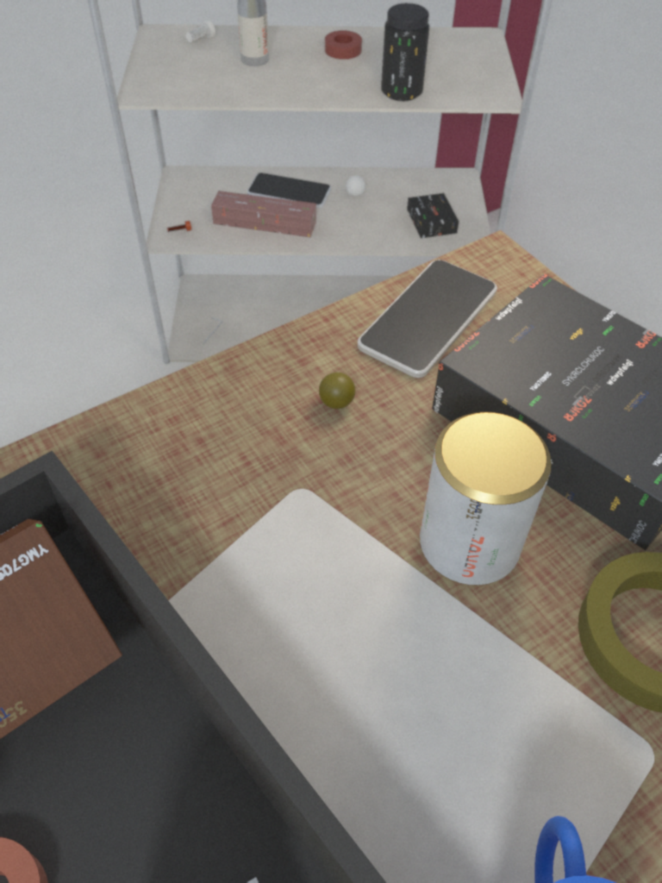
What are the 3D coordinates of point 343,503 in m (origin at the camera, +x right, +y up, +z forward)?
(0.010, -0.047, 0.633)

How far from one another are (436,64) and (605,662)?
44.42 inches

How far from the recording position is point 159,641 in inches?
20.64

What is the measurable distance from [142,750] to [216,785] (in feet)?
0.17

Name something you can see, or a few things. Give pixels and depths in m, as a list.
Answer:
- ball [337, 390]: 0.669 m

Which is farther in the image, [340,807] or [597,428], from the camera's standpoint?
[597,428]

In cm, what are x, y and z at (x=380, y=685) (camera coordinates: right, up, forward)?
(3.3, -16.0, 54.3)

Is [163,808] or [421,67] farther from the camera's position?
[421,67]

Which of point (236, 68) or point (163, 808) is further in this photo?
point (236, 68)

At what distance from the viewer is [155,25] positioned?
1.44 metres

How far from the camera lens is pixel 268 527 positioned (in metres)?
0.62

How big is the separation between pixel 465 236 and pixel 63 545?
44.07 inches

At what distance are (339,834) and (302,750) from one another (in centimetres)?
10.1

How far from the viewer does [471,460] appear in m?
0.52

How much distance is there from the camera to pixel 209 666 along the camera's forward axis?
0.47 meters

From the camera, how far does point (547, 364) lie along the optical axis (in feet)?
2.12

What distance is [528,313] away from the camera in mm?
684

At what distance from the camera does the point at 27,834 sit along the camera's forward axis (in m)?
0.48
